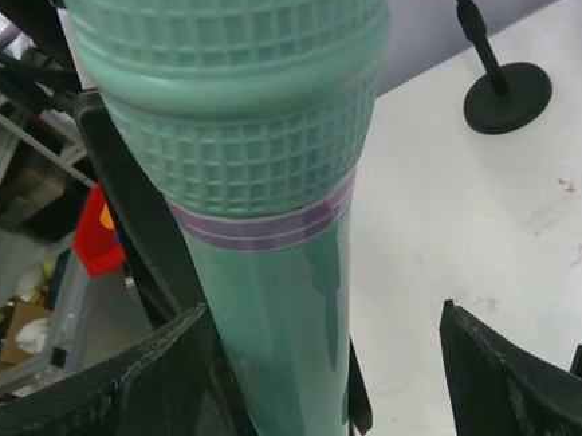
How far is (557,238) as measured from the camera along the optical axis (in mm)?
503

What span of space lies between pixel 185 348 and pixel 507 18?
31.71 inches

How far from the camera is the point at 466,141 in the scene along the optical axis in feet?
2.142

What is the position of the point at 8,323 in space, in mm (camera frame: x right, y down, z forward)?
(-1065, 404, 2088)

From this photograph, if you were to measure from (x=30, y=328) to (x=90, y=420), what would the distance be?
2176 millimetres

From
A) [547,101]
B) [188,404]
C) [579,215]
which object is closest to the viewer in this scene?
[188,404]

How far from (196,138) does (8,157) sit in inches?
110.88

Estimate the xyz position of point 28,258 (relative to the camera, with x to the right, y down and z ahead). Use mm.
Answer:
(-1326, 209, 2812)

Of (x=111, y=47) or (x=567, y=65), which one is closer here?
(x=111, y=47)

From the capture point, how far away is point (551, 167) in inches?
21.83

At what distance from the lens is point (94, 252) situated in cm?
99.2

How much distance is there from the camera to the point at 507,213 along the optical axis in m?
0.556

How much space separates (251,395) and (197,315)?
25mm

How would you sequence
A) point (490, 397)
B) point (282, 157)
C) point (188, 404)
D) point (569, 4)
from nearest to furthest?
point (282, 157), point (490, 397), point (188, 404), point (569, 4)

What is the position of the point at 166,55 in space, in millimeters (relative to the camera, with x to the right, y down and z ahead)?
(-18, -24, 81)

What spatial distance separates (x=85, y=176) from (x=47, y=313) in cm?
79.8

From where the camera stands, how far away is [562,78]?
0.616 m

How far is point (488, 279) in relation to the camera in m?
0.525

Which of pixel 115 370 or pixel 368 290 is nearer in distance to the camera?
pixel 115 370

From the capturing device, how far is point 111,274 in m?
0.977

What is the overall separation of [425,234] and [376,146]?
19.2cm

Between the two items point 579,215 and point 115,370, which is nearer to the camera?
point 115,370

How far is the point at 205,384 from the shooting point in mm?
141
